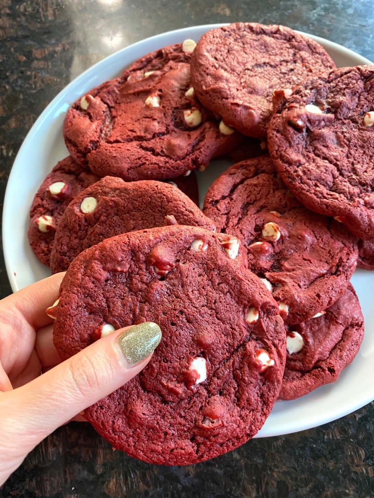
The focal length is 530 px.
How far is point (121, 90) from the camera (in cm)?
30.5
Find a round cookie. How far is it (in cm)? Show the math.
Pixel: (190, 332)
Edge pixels: (126, 235), (230, 450)
Size in the image = sqrt((230 - 126)**2 + (450 - 235)**2) = 239 px
True size ~ 9.7 cm
Depth = focal length * true size / size in the image = 530 * 9.7 / 239 = 21.5 cm
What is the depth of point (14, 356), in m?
0.249
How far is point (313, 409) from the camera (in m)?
0.247
